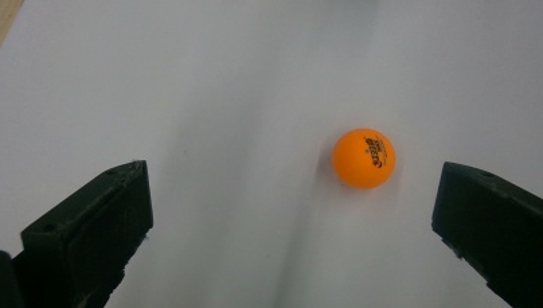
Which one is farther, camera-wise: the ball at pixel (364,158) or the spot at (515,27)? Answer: The more distant is the spot at (515,27).
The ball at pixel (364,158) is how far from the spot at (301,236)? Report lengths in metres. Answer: I'd say 0.075 metres.
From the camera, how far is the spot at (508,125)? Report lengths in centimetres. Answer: The depth is 20.7 centimetres.
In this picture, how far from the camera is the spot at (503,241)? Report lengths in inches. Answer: Estimated at 2.8 inches.
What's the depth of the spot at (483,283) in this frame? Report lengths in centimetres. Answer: I'd estimate 18.6 centimetres.
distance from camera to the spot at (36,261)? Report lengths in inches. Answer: It's about 2.0 inches away.
